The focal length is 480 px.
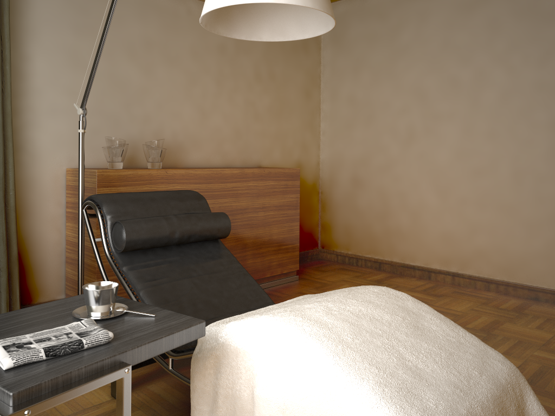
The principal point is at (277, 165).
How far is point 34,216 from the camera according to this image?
2.82 m

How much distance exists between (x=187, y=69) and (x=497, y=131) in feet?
7.68

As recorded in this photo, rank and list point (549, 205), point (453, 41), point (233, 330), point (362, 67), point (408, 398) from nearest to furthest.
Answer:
point (408, 398), point (233, 330), point (549, 205), point (453, 41), point (362, 67)

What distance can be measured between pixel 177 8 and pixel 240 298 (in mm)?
2320

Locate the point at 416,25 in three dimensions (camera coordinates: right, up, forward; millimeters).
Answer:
(1154, 1156, 3974)

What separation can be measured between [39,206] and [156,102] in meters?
1.04

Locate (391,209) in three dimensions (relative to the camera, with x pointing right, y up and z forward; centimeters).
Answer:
(99, -38, 414)

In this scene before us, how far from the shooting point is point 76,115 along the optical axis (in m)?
2.98

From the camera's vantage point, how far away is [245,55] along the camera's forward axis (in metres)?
3.98

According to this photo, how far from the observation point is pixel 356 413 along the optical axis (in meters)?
1.10

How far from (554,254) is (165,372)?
2.66m

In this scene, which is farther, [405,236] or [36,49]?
[405,236]

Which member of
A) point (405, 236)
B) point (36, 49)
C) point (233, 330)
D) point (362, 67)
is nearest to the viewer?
point (233, 330)

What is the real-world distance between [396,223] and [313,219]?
0.85 meters

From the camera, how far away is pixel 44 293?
9.38ft

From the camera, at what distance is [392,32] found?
4134 millimetres

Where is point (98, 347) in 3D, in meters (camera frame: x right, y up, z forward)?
(-0.42, -0.43, 1.12)

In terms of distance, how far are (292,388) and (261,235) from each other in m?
2.31

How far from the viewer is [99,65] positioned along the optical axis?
3.08 m

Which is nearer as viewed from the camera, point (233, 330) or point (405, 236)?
point (233, 330)

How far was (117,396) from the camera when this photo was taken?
1.08 m

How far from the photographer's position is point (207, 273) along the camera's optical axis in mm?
2109
